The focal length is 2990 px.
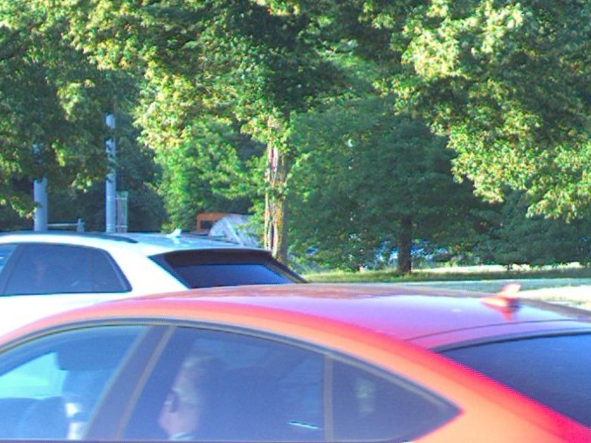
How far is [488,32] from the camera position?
3196 cm

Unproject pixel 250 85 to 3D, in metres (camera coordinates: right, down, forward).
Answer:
(-0.52, -1.54, 33.97)

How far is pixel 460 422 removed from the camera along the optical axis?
7382 mm

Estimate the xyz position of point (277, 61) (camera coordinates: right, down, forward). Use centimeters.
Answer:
(-20, -178, 3356)

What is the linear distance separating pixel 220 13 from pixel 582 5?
4123mm

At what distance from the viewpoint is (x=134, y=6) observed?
33.6 metres

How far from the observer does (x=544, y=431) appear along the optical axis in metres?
7.25

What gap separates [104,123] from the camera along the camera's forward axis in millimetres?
46387

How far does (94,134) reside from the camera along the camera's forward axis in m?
46.2

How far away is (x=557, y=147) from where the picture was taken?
4017 centimetres

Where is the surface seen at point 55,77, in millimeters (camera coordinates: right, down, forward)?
(-3718, -2217, 46744)

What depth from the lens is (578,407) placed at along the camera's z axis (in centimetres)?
726

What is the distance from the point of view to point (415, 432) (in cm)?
749
